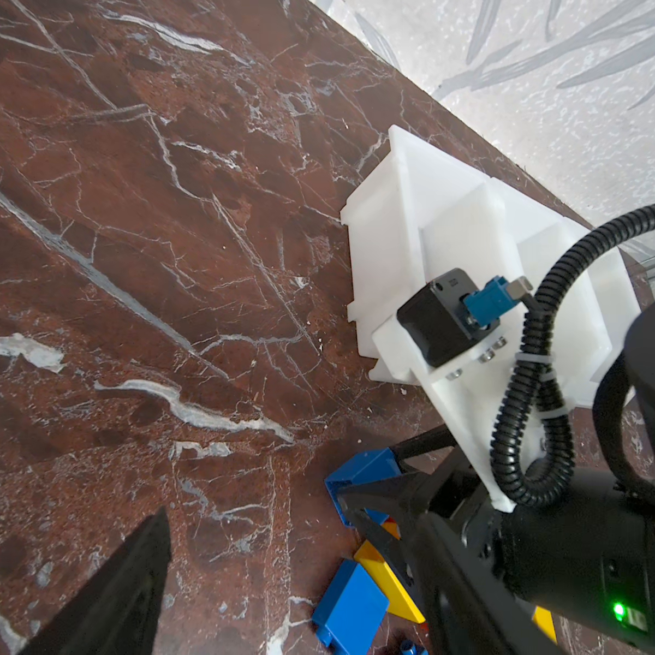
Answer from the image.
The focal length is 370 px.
Query: Compared with the spot now at the image centre, does the white container @ (430, 216) slip out of the picture later or earlier when the camera turns left?
Result: earlier
Query: In photo terms, if a rope tied to the white container @ (430, 216) is pulled rightwards, does the white container @ (430, 216) move toward the centre or away from the centre?
Result: away from the centre
